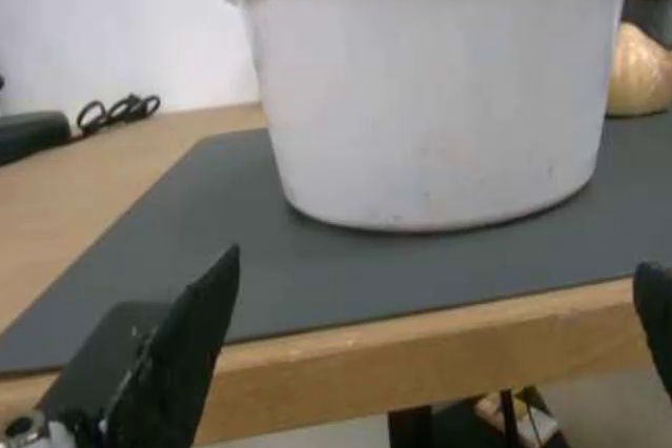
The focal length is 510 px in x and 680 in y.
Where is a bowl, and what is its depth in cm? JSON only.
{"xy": [438, 77], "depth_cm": 21.4}
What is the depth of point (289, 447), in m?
0.980
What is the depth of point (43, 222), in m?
0.344
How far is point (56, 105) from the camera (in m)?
0.795
